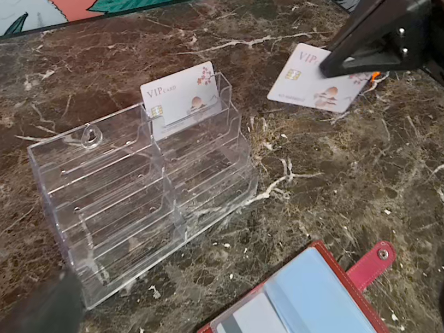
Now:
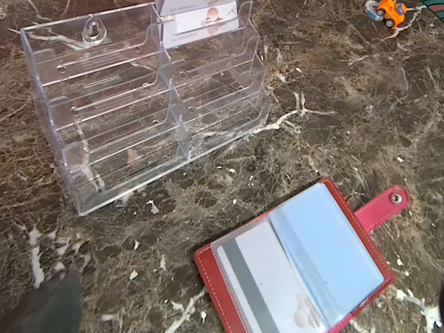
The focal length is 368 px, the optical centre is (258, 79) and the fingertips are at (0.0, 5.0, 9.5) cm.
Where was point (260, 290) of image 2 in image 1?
out of view
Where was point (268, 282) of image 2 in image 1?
out of view
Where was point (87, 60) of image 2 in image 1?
[87, 164]
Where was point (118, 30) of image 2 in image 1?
[113, 130]
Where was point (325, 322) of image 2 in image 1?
out of view
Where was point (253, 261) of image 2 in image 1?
out of view
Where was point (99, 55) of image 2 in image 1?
[97, 157]
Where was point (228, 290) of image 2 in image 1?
out of view
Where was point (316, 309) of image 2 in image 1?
out of view
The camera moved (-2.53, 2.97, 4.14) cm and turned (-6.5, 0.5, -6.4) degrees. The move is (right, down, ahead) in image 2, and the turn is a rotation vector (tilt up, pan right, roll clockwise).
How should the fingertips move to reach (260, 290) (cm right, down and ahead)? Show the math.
In image 1: out of view, so can't triangulate
Depth: about 29.2 cm
Right of the camera: about 0.2 cm
Down from the camera: about 15.7 cm
Offset = (right, down, depth) - fingertips = (0.2, 15.7, 29.2) - (0.0, 5.0, 9.5) = (0.2, 10.7, 19.7) cm
Between the fingers? no
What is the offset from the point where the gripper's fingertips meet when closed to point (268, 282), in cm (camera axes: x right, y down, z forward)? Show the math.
In image 1: out of view, so can't triangulate
Depth: about 29.7 cm
Right of the camera: about 0.9 cm
Down from the camera: about 15.4 cm
Offset = (right, down, depth) - fingertips = (0.9, 15.4, 29.7) - (0.0, 5.0, 9.5) = (0.9, 10.4, 20.2) cm
Between the fingers? no
